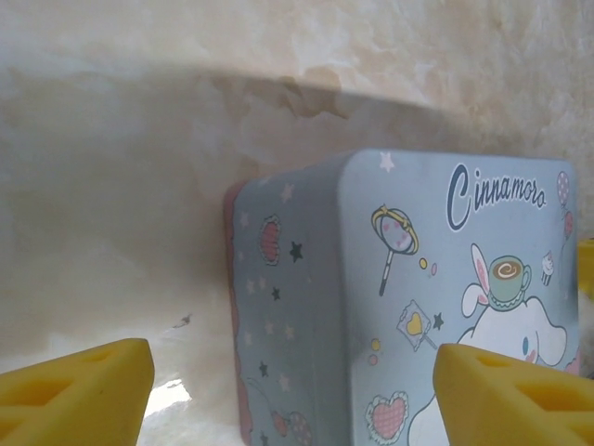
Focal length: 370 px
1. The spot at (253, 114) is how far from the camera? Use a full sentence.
The camera is separated from the spot at (253, 114) by 16.7 centimeters.
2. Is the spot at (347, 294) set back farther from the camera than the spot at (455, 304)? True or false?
false
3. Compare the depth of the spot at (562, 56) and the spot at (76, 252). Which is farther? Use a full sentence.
Seen from the camera, of the spot at (562, 56) and the spot at (76, 252) the further one is the spot at (562, 56).
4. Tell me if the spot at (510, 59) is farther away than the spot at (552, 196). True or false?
true
